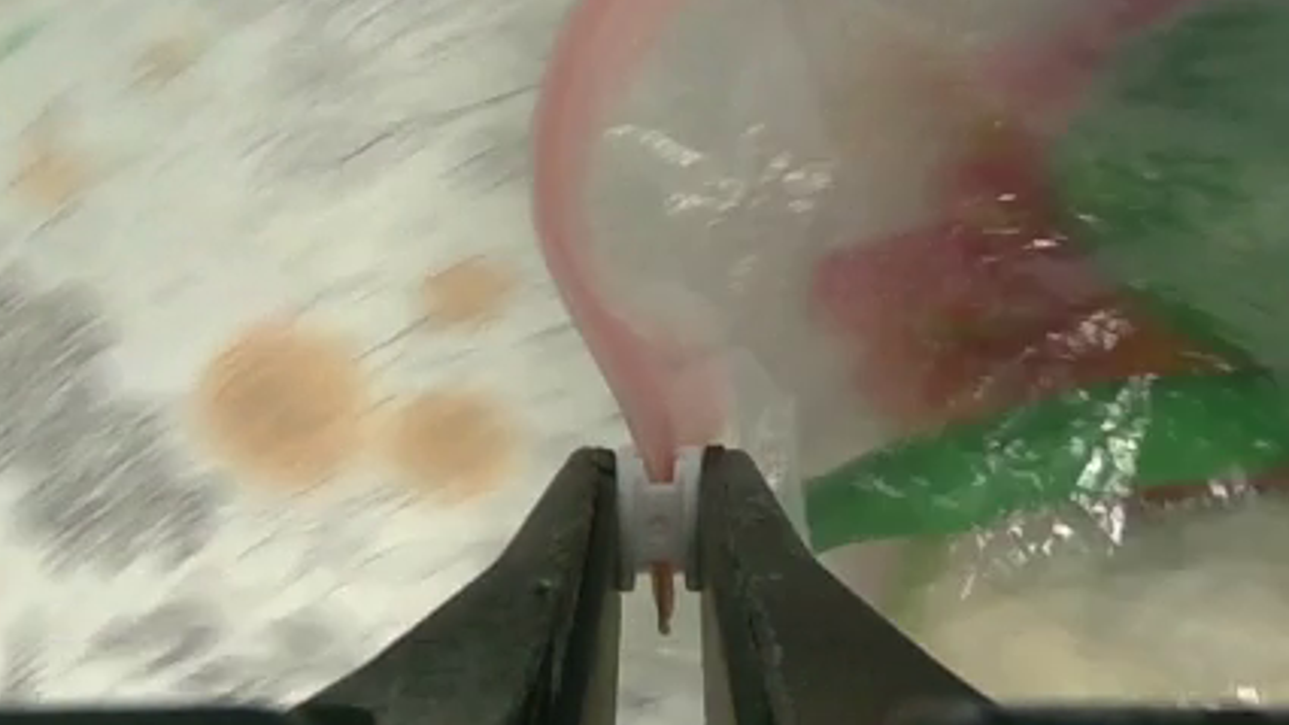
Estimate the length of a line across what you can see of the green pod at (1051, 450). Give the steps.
True size ≈ 2.5 cm
Edges: (1041, 397), (1061, 501)
Size in the image = √((1061 - 1041)² + (501 - 397)²) = 106 px
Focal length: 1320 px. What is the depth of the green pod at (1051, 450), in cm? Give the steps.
Depth = focal length · true size / size in the image = 1320 · 2.5 / 106 = 31.1 cm
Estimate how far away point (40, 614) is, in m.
0.33
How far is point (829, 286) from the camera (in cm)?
31.9
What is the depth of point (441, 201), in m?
0.32
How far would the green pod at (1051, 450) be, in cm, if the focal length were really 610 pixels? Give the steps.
Depth = focal length · true size / size in the image = 610 · 2.5 / 106 = 14.4 cm
